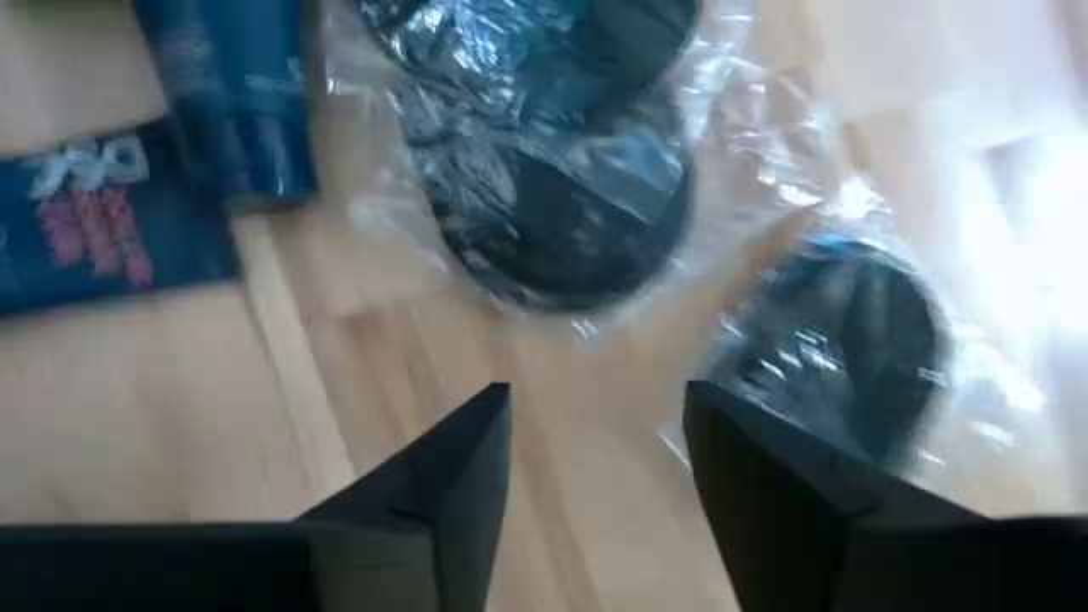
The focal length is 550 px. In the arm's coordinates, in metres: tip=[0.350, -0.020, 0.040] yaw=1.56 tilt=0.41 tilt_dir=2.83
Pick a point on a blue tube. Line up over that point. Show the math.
Blue tube: at (225, 43)
Spot straight below the gripper: (567, 374)
Error right in the image: about -0.084 m
Error up in the image: about 0.080 m
Image right, in the arm's axes = (cos(yaw), sin(yaw)) = (cos(1.56), sin(1.56)) = (0.011, 1.000)
Image up, in the arm's axes = (-sin(yaw), cos(yaw)) = (-1.000, 0.011)
Move = error right * image right + error up * image up = -0.084 * (0.011, 1.000) + 0.080 * (-1.000, 0.011) = (-0.081, -0.083) m
Target = tip + move = (0.350, -0.020) + (-0.081, -0.083) = (0.269, -0.103) m
Distance to move = sqrt((-0.081)^2 + (-0.083)^2) = 0.116 m
Lined up before the move (within 0.02 m)? 0.116 >= 0.02, so no
